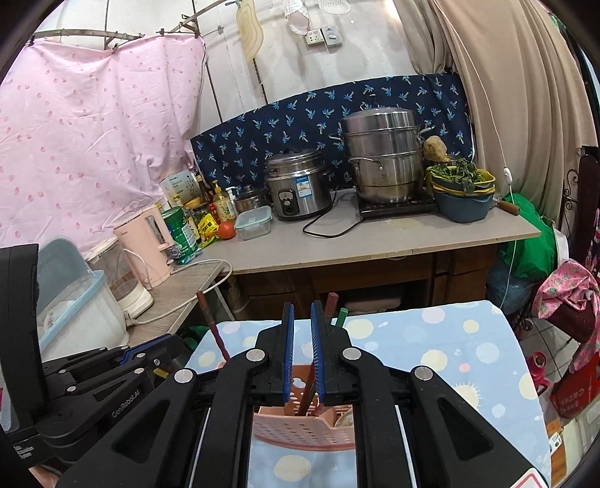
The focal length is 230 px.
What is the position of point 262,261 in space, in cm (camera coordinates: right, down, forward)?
(-11.9, 2.8, 70.7)

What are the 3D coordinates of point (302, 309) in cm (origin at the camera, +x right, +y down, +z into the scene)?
(0.2, 22.9, 91.1)

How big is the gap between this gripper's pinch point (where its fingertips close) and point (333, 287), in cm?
68.0

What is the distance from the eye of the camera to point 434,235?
599mm

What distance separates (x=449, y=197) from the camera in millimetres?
593

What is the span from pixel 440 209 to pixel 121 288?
1.083 meters

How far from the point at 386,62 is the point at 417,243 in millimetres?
977

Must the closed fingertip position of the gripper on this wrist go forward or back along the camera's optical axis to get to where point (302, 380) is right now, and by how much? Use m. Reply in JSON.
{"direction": "forward", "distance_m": 0.116}

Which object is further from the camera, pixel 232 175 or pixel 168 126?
pixel 232 175

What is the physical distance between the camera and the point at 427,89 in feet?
2.484

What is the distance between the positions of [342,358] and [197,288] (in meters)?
0.608

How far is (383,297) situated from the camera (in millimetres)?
1095

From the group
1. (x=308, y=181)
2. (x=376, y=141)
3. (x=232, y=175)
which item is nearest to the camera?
(x=376, y=141)

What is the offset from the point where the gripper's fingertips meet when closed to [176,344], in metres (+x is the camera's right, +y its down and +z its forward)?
(-0.105, 0.040, 0.033)

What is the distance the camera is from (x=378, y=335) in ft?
1.314

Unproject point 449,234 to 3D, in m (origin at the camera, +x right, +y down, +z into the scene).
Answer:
(0.436, -0.053, 0.582)

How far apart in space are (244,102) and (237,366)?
1331 mm

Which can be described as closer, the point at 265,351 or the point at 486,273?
the point at 265,351

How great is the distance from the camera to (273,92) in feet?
3.303

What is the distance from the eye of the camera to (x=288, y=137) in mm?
1023

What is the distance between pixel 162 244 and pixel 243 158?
65.9 centimetres

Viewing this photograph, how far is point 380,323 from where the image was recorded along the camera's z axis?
426mm

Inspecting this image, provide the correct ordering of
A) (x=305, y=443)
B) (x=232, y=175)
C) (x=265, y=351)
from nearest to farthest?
(x=265, y=351), (x=305, y=443), (x=232, y=175)

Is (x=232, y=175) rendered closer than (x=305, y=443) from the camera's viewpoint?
No

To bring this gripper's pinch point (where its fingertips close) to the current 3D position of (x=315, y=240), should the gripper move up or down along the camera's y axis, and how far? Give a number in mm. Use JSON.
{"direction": "up", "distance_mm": 73}

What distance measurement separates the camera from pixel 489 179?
0.544 metres

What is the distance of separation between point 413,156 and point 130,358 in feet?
2.724
